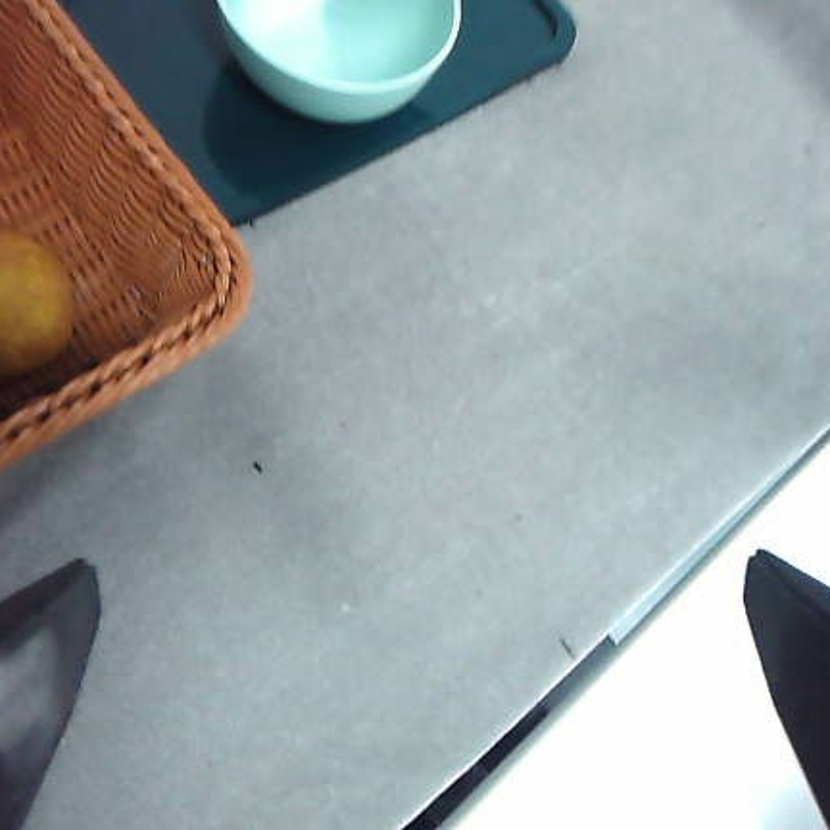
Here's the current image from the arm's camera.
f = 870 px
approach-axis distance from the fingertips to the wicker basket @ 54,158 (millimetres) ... 298
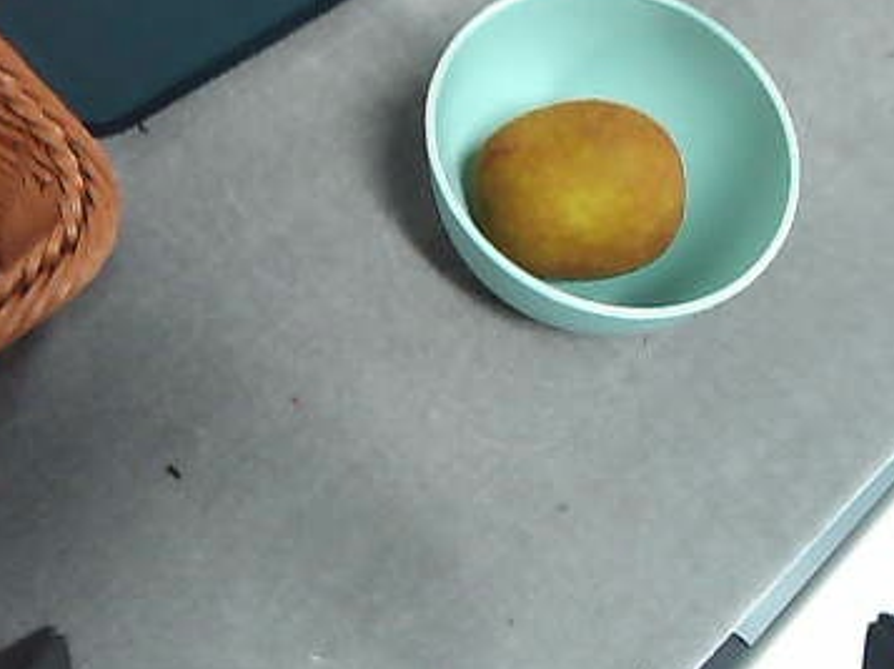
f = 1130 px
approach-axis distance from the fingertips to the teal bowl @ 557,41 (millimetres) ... 296
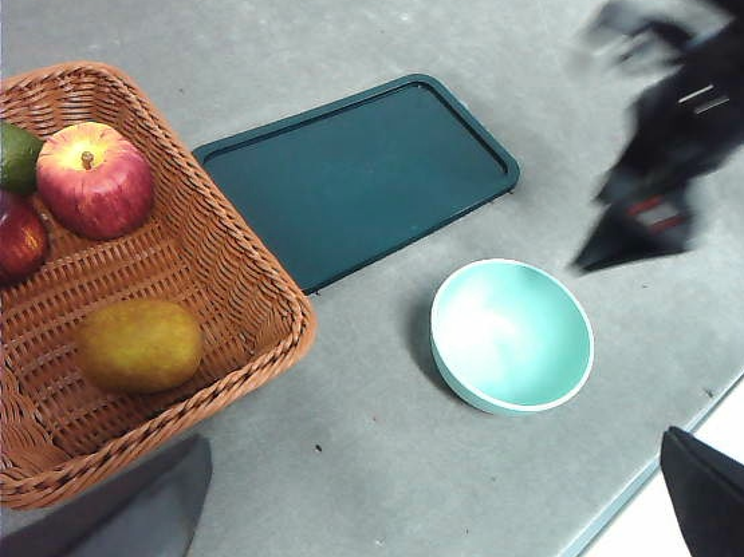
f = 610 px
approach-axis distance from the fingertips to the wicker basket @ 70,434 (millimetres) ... 215
